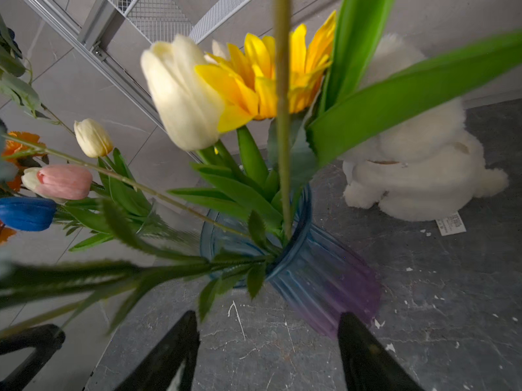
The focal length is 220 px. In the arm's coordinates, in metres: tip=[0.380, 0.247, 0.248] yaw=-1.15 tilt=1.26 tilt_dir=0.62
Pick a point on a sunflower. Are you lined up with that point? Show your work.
Sunflower: at (242, 76)
Where the gripper would land if lowered vertically: (382, 377)
Gap right in the picture ≈ 0.021 m, after correcting for the viewing angle (in raw pixels, the point is left of the landing spot)
Gap up in the picture ≈ 0.078 m
Picture right, in the arm's axes = (cos(yaw), sin(yaw)) = (cos(-1.15), sin(-1.15)) = (0.408, -0.913)
Picture up, in the arm's axes = (-sin(yaw), cos(yaw)) = (0.913, 0.408)
Move = gap right · picture right + gap up · picture up = 0.021 · (0.408, -0.913) + 0.078 · (0.913, 0.408) = (0.080, 0.013) m
New position = tip + move = (0.380, 0.247) + (0.080, 0.013) = (0.460, 0.260) m
Distance to move = √(0.080² + 0.013²) = 0.081 m
Lined up (within 0.02 m)? 0.081 ≥ 0.02, so no
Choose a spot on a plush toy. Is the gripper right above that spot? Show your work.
Plush toy: at (418, 170)
Where the gripper would land if lowered vertically: (382, 377)
Gap right in the picture ≈ 0.107 m
Gap up in the picture ≈ 0.153 m
Picture right, in the arm's axes = (cos(yaw), sin(yaw)) = (cos(-1.15), sin(-1.15)) = (0.408, -0.913)
Picture up, in the arm's axes = (-sin(yaw), cos(yaw)) = (0.913, 0.408)
Move = gap right · picture right + gap up · picture up = 0.107 · (0.408, -0.913) + 0.153 · (0.913, 0.408) = (0.183, -0.035) m
New position = tip + move = (0.380, 0.247) + (0.183, -0.035) = (0.563, 0.212) m
Distance to move = √(0.183² + (-0.035)²) = 0.186 m
Lined up (within 0.02 m)? 0.186 ≥ 0.02, so no
